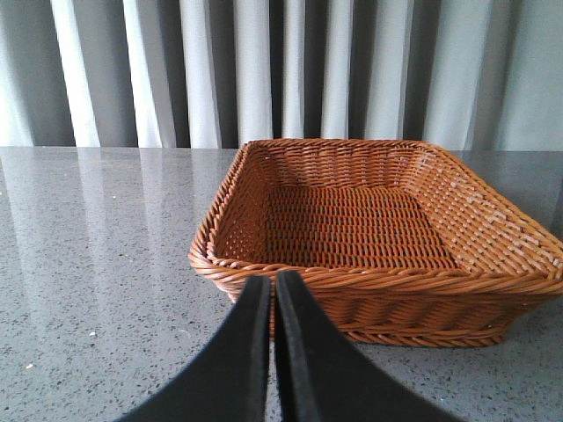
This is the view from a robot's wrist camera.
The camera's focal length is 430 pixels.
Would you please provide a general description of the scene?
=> A brown wicker basket with sloping sides stands on a speckled grey surface, and its visible interior appears empty. Pale, vertically folded or ribbed material forms the background. A dark, narrow shape, probably part of the gripper, extends up from the lower edge of the view.
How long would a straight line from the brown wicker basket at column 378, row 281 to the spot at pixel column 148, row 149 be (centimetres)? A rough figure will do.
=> 61 cm
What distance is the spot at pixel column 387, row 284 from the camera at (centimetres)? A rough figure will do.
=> 25 cm
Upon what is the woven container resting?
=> On a speckled grey surface
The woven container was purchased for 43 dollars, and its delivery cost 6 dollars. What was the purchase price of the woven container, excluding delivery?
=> The purchase price of the woven container was 43 dollars.
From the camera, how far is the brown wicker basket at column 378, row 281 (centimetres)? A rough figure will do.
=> 25 cm
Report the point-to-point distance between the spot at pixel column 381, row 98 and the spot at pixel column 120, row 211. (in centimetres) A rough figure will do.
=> 47 cm
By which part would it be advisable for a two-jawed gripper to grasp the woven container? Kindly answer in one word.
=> Rim
